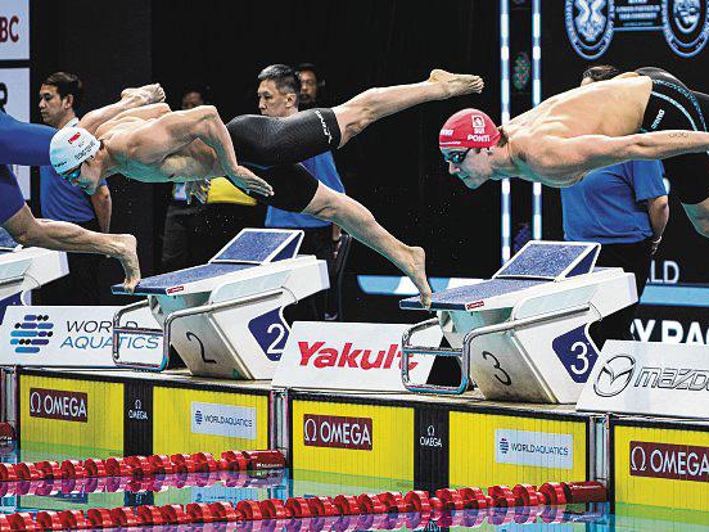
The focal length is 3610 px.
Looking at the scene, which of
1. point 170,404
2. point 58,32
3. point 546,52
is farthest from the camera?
point 58,32

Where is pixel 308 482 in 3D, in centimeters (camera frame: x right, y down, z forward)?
(-24, 114, 1910)

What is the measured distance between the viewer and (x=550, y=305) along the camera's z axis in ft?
60.7

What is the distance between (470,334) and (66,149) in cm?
221

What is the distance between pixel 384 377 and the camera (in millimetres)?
19734

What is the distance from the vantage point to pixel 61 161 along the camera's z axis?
17930 millimetres

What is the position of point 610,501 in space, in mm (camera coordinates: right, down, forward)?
(1233, 1134, 17369)

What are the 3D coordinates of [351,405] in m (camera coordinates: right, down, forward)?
(-0.02, 0.75, 19.50)

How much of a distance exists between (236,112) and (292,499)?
13.1 metres

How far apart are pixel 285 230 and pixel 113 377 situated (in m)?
1.39

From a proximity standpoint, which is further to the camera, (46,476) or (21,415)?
(21,415)

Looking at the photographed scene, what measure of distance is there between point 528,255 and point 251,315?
2421 millimetres

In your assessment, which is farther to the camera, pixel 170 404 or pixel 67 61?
pixel 67 61

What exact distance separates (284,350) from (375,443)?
1460 millimetres

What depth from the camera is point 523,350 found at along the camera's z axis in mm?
18308

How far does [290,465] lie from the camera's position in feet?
66.1

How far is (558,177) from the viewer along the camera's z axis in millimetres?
16433

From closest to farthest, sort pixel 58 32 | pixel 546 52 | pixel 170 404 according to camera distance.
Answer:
pixel 170 404
pixel 546 52
pixel 58 32

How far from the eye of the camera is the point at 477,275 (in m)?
26.7

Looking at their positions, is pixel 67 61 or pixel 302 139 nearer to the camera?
pixel 302 139

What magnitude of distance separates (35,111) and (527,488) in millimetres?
11906

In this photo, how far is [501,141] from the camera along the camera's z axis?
55.3 ft

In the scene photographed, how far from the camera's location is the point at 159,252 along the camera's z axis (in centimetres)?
3027
